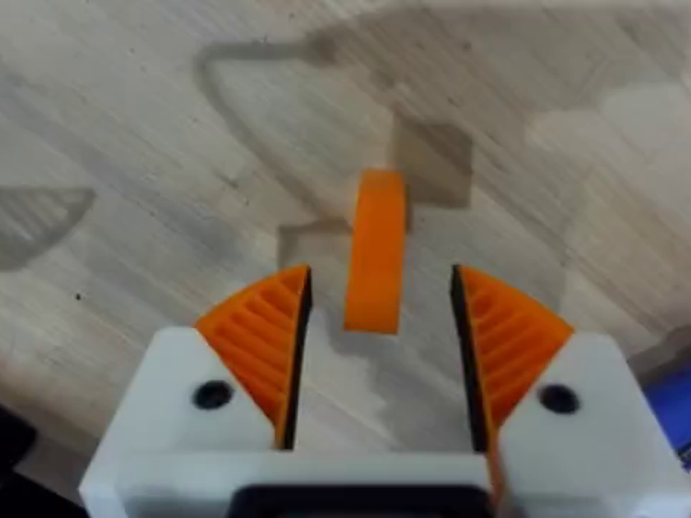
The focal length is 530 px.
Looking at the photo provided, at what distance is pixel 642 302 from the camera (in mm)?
270

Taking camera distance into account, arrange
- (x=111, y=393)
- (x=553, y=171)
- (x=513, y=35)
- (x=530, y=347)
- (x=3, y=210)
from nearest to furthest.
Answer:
1. (x=530, y=347)
2. (x=513, y=35)
3. (x=553, y=171)
4. (x=3, y=210)
5. (x=111, y=393)

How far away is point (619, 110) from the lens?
0.23 meters

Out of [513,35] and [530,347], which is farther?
[513,35]

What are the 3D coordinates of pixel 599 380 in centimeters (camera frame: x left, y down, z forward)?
(-7.4, 3.5, 15.0)

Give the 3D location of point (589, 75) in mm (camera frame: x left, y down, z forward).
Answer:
(-109, -82, 229)

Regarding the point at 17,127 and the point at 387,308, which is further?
the point at 17,127

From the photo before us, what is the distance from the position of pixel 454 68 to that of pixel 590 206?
95 mm

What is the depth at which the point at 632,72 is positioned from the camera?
22.8 cm

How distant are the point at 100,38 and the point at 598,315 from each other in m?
0.28

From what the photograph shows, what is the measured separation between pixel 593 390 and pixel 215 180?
19.0cm

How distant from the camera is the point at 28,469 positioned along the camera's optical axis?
1.107 ft

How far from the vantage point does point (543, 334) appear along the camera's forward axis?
16.8cm

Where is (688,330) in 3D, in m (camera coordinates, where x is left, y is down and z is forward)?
(-0.185, 0.038, 0.274)

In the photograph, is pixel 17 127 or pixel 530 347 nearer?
pixel 530 347

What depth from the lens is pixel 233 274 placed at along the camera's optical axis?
27.7 centimetres

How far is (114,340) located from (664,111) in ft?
0.99

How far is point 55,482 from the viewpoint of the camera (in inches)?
13.41

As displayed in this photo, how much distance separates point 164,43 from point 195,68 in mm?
16

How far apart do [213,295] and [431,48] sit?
164 mm

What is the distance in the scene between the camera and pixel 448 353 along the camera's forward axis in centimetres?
28.8

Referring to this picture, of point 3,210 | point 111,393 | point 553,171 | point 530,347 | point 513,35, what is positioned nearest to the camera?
point 530,347

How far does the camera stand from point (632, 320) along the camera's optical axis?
27.4cm
